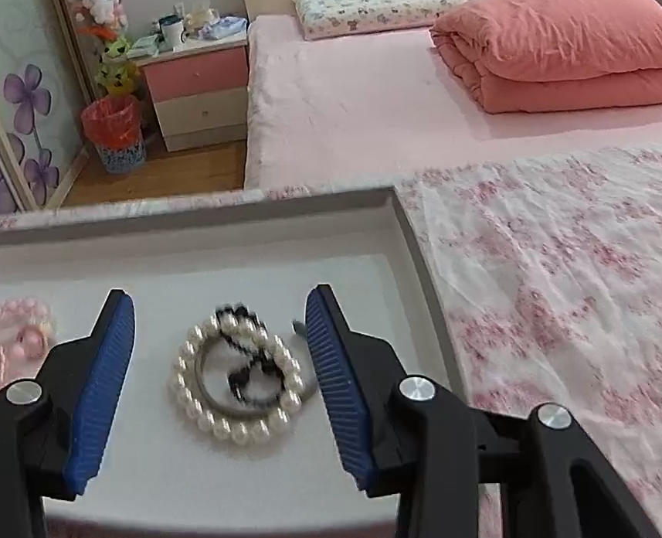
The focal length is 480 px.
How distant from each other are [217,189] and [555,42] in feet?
4.183

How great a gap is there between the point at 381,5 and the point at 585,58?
0.899 m

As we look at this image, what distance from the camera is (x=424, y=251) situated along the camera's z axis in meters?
0.258

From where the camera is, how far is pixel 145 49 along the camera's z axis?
167.7 cm

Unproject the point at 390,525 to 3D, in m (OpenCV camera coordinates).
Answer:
(0.026, 0.094, 0.156)

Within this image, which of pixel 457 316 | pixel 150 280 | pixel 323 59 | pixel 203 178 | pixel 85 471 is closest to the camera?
pixel 85 471

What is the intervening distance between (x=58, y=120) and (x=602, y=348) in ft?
7.038

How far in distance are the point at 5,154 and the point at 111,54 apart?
2.351 ft

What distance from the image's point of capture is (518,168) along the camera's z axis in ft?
1.212

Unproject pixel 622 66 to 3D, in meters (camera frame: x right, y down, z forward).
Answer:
(0.762, -0.440, 0.954)

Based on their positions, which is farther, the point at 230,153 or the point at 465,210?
the point at 230,153

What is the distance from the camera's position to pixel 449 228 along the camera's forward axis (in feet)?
1.061

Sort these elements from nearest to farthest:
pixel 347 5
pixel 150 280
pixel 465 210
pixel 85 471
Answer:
1. pixel 85 471
2. pixel 150 280
3. pixel 465 210
4. pixel 347 5

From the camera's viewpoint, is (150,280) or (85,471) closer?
(85,471)

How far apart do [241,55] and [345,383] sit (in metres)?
1.890

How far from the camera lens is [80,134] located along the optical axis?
1.978 m

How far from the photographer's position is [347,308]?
0.277 meters

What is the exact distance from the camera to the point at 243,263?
0.309 meters

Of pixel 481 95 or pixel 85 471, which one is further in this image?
pixel 481 95

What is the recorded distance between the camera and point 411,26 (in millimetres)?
1590

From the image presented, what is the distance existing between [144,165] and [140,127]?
19.1cm

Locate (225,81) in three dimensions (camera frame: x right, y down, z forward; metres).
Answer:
(-0.416, -0.762, 1.804)

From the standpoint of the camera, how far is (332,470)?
8.03 inches
